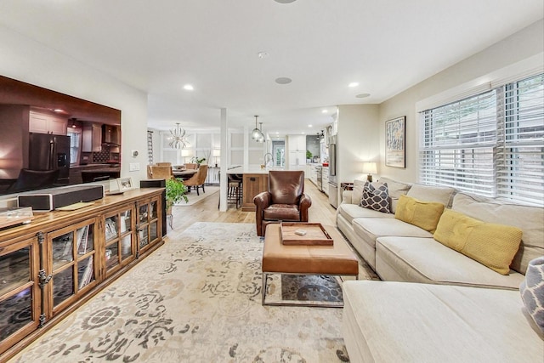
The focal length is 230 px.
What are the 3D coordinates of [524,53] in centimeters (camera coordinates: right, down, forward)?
(234, -118, 209)

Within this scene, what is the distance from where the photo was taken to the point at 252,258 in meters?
2.85

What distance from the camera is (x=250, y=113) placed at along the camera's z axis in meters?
5.95

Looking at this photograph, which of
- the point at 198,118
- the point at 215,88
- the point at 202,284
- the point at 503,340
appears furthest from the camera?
the point at 198,118

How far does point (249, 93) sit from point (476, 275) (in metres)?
3.92

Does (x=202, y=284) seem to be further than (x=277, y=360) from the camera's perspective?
Yes

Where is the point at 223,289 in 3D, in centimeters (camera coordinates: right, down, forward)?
(-47, 105, 218)

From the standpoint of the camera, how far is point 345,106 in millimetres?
5047

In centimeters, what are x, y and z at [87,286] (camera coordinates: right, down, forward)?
(-165, 94, 202)

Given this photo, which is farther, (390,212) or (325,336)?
(390,212)

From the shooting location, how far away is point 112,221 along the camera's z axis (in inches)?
92.9

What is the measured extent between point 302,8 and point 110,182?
306cm

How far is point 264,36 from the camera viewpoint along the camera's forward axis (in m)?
2.21

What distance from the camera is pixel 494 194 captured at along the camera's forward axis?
2.47 m

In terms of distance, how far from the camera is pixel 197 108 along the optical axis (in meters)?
5.48

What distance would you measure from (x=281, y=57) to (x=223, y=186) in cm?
340

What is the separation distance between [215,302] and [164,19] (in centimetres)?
250

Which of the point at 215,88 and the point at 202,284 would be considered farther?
the point at 215,88

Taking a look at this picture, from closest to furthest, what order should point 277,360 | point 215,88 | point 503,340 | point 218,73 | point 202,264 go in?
1. point 503,340
2. point 277,360
3. point 202,264
4. point 218,73
5. point 215,88

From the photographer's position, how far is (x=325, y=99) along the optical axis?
4.57 meters

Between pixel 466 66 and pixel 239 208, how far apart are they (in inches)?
190

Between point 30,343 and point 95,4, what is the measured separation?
2.48m

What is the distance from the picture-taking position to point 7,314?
4.89 ft
